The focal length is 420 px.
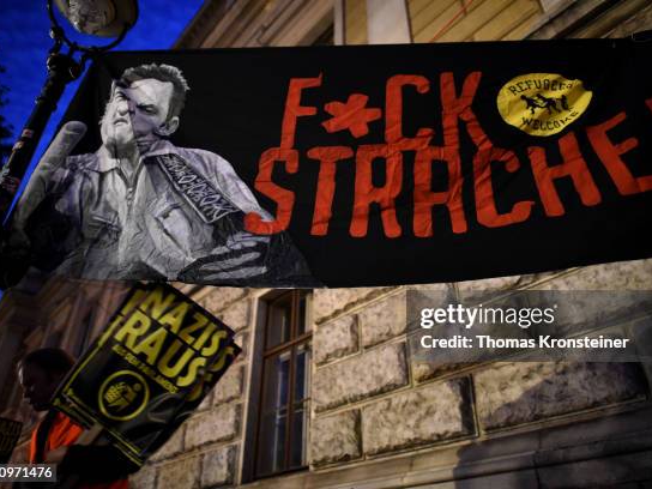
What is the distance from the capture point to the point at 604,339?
7.74 ft

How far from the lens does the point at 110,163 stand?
241 centimetres

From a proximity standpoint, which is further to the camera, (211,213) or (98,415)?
(98,415)

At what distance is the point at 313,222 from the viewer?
187cm

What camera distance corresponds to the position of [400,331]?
3384mm

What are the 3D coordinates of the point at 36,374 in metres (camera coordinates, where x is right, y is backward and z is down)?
(-2.71, -4.08, 1.22)

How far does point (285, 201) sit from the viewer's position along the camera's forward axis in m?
1.96

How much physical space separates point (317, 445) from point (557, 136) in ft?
9.60

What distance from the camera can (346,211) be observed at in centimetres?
186

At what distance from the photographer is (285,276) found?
1.75m

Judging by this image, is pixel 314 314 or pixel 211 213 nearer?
pixel 211 213

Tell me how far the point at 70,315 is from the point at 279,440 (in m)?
10.5

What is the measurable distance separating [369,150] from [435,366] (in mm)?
1788

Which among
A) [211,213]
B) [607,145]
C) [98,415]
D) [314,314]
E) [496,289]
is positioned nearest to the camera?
[607,145]

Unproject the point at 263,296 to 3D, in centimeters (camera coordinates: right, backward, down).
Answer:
(-75, -512, 63)

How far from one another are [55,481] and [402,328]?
246 cm

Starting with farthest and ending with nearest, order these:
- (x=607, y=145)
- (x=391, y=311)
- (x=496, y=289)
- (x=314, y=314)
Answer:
(x=314, y=314) > (x=391, y=311) > (x=496, y=289) > (x=607, y=145)

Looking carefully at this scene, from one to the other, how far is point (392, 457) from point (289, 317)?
93.8 inches

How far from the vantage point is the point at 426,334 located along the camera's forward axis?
10.9ft

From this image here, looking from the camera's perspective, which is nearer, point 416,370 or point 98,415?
point 98,415

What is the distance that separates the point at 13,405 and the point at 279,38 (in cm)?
1356

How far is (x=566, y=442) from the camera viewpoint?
2.21m

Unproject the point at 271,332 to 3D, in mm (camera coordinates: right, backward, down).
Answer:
(-638, -5017, 1035)
